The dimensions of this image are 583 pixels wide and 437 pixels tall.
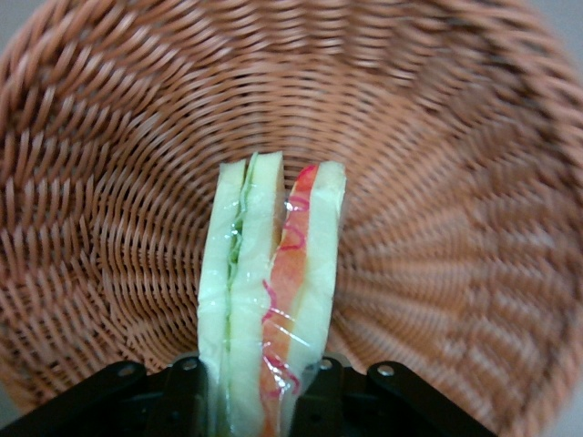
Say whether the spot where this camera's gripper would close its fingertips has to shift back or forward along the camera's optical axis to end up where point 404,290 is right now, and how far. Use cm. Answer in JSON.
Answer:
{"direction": "forward", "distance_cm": 3.7}

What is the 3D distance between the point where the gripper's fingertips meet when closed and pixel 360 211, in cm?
7.9

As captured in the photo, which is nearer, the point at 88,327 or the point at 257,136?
the point at 257,136

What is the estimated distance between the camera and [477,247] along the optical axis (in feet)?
0.636

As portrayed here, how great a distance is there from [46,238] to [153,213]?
54 millimetres

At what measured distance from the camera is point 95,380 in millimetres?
106

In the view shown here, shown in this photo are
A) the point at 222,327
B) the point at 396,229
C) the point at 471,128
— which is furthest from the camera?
the point at 396,229

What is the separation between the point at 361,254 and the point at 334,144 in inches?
2.41

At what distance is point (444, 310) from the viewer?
20.5cm

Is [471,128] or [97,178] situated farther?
[97,178]

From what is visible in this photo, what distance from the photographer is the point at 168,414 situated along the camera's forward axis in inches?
3.43

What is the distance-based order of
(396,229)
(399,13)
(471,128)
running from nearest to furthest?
(399,13), (471,128), (396,229)

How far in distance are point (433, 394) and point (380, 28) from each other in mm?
142

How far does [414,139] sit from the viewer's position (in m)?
0.181

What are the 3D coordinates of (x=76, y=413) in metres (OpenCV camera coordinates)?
(-0.058, 0.051, 0.093)

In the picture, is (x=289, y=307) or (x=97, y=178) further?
(x=97, y=178)

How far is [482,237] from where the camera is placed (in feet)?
0.629

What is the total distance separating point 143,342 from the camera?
212mm

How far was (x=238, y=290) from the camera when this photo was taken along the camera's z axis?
0.124 m

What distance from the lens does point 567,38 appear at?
6.81 inches

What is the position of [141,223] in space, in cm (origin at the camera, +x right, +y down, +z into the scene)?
(-8.3, 0.0, 19.3)

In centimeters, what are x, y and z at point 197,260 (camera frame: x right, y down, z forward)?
(-5.4, 2.1, 19.6)

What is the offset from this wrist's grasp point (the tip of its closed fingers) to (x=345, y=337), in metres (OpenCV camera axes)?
(0.043, 0.015, 0.044)

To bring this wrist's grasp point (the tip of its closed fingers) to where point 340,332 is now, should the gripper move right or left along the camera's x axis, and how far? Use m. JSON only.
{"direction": "right", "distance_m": 0.039}

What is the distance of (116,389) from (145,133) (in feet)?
0.412

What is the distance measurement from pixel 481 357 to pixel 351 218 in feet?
0.352

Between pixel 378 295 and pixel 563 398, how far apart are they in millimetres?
95
